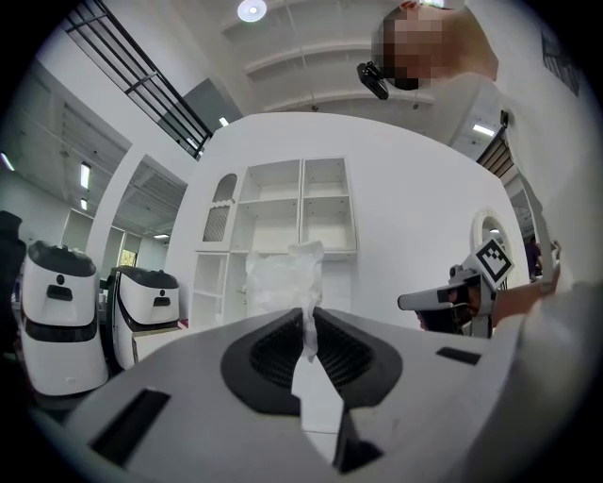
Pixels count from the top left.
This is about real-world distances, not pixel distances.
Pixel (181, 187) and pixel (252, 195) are 67.6 in apart.
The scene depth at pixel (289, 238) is 39.0 in.
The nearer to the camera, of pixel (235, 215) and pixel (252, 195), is pixel (235, 215).
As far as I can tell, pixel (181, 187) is 67.7 in from the camera.
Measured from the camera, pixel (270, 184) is 44.6 in away.
